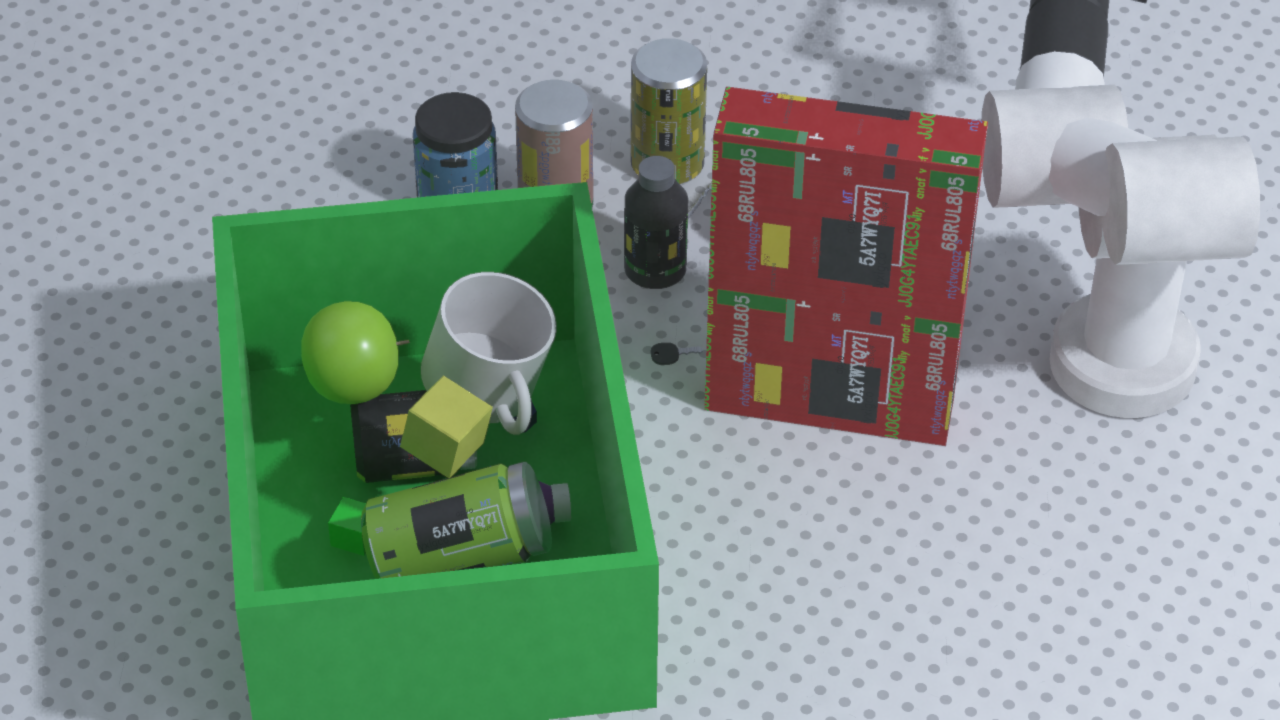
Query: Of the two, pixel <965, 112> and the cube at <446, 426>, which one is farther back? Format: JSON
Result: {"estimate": "pixel <965, 112>"}
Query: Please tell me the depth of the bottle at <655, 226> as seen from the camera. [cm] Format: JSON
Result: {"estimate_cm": 247}
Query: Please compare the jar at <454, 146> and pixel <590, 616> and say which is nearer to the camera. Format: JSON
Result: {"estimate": "pixel <590, 616>"}
